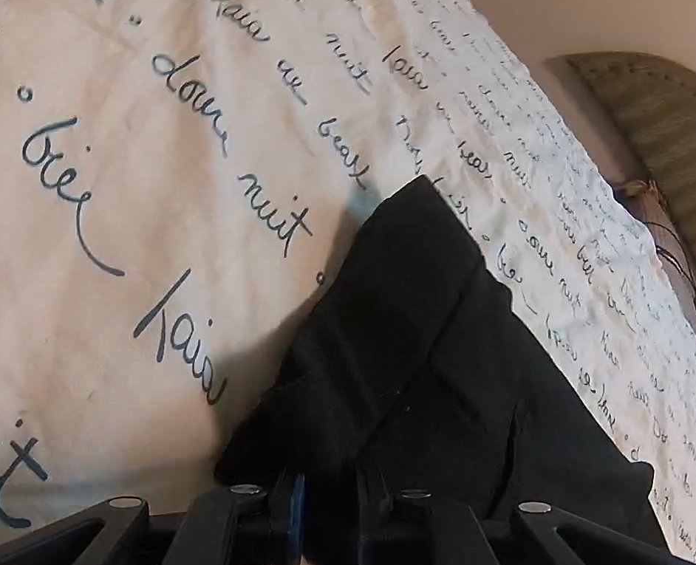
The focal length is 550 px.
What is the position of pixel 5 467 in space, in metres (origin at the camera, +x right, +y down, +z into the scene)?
(-0.079, 0.041, 0.103)

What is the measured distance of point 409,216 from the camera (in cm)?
23.6

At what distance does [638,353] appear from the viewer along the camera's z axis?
475mm

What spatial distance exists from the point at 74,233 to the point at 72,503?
7.2cm

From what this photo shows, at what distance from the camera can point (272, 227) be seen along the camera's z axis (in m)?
0.20

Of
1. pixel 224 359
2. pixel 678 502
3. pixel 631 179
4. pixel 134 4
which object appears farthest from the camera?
pixel 631 179

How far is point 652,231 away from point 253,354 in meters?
1.25

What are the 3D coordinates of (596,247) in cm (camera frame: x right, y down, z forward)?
(24.2, -3.8, 49.6)

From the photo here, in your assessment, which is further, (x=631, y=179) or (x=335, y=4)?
(x=631, y=179)

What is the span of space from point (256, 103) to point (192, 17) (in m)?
0.05

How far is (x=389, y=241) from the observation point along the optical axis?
22.3cm

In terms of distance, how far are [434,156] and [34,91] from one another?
0.745ft

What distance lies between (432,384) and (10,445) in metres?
0.15

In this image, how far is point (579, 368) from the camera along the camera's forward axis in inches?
13.83

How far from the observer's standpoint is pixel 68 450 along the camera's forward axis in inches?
4.56

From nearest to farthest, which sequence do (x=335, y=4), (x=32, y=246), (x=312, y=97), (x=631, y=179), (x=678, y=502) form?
(x=32, y=246)
(x=312, y=97)
(x=335, y=4)
(x=678, y=502)
(x=631, y=179)

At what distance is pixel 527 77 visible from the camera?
0.61 metres

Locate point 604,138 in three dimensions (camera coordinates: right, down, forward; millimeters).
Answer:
(701, -409, 1355)

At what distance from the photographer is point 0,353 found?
0.11 metres

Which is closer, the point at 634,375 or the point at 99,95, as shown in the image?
the point at 99,95

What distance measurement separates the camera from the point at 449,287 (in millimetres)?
231

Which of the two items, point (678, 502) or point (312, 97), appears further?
point (678, 502)

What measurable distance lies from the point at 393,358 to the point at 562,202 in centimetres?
34.9
